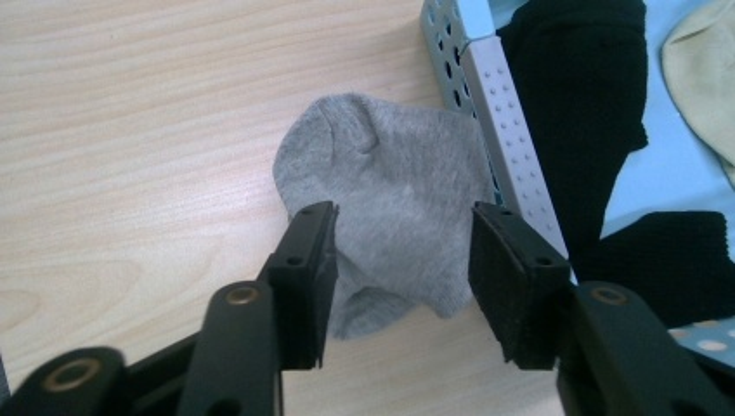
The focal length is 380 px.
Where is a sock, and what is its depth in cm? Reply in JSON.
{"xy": [399, 200], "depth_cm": 19.2}
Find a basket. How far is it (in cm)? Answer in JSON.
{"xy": [498, 96], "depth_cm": 12.4}
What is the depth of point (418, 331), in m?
0.20
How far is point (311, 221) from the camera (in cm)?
9.4
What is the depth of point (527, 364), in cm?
7.7
